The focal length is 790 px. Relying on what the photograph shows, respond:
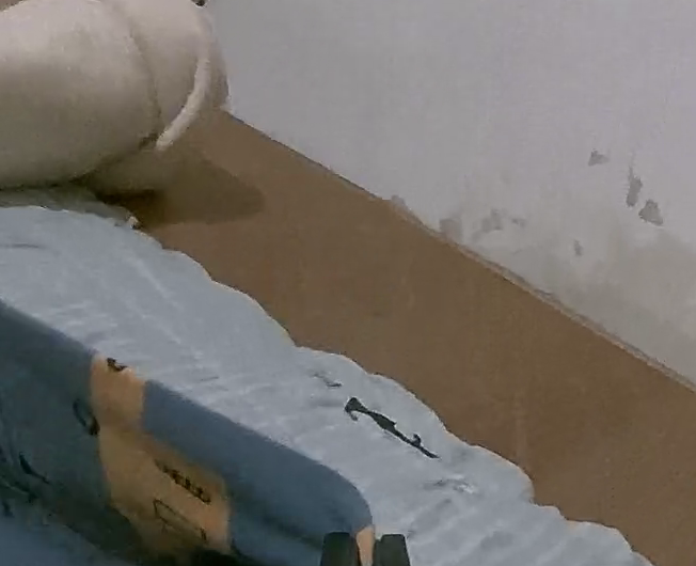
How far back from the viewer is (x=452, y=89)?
4.667ft

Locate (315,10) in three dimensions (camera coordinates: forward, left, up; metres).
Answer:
(1.587, 0.069, 0.563)

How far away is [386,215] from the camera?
1524 millimetres

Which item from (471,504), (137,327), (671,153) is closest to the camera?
(471,504)

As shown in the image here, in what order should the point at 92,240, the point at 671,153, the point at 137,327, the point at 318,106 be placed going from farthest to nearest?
1. the point at 318,106
2. the point at 671,153
3. the point at 92,240
4. the point at 137,327

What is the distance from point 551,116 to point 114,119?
0.753 m

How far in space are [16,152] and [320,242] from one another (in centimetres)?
57.1

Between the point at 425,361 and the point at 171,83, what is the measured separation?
0.458 meters

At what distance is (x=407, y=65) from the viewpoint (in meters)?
1.475

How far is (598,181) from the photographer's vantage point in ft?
4.179

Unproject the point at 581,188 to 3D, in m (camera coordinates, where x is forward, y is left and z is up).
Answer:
(1.292, -0.385, 0.162)

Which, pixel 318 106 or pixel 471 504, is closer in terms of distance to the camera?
pixel 471 504

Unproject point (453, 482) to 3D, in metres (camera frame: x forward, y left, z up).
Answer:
(0.563, -0.076, -0.143)

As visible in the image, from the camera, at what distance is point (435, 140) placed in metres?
1.450

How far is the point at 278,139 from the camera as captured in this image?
166.2 centimetres

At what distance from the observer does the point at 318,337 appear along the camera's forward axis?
0.896 meters

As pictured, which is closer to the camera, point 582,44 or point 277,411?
point 277,411

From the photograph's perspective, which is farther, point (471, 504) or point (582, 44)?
point (582, 44)

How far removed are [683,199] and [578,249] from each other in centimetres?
19.9

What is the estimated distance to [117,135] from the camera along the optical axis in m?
0.895

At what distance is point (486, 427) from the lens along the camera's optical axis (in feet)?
2.688

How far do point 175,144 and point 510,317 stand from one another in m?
0.585

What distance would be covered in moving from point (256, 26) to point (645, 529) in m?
1.342
